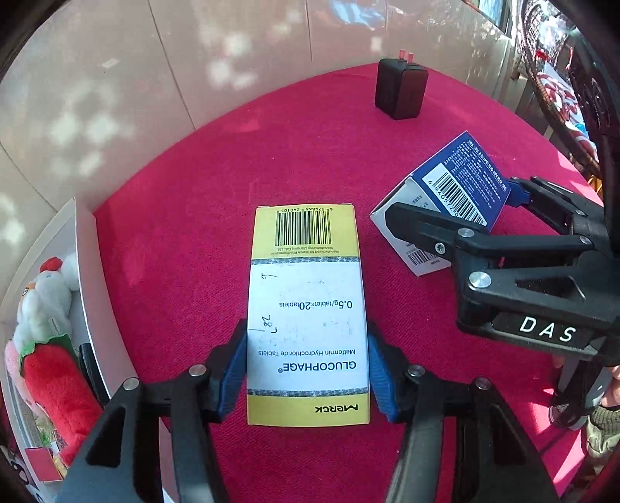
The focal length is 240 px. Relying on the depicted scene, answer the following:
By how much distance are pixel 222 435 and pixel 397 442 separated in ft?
0.344

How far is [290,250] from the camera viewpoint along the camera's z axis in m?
0.122

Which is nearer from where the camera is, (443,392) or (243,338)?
(443,392)

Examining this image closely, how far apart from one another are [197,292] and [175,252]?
0.139 ft

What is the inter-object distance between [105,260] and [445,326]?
0.956ft

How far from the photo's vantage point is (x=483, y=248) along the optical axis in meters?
0.070

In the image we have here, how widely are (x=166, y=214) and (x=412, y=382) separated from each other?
220 millimetres

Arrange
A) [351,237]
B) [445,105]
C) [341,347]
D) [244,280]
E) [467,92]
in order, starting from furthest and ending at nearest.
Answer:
[467,92] → [445,105] → [244,280] → [351,237] → [341,347]

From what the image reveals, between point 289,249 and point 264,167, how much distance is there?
11.6cm

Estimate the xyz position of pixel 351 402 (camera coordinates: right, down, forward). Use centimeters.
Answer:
(1.9, 6.1, 9.0)

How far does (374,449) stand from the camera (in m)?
0.103

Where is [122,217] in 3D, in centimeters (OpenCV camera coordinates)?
(-19.5, -4.8, 19.4)

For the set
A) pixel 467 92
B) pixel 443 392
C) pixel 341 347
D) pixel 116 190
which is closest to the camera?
pixel 443 392

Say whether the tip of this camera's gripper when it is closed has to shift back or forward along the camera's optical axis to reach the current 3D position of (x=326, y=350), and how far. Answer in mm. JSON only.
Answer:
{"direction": "back", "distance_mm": 29}

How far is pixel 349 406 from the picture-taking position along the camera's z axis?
0.090 m

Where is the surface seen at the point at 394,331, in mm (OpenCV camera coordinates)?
(53, 42, 134)

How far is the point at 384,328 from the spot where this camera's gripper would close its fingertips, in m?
0.048

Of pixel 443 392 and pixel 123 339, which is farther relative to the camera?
pixel 123 339

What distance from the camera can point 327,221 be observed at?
128 mm

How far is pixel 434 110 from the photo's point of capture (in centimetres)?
24.1

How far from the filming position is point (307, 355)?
0.331ft

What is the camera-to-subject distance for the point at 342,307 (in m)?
0.109

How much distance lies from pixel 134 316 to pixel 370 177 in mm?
223

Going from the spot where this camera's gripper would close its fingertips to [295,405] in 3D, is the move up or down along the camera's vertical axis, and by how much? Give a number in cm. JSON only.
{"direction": "down", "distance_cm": 2.8}

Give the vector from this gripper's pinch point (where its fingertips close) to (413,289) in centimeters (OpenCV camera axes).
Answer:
(6.9, -1.7, 1.4)

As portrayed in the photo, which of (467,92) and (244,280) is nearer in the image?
(244,280)

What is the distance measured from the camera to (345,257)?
0.389 ft
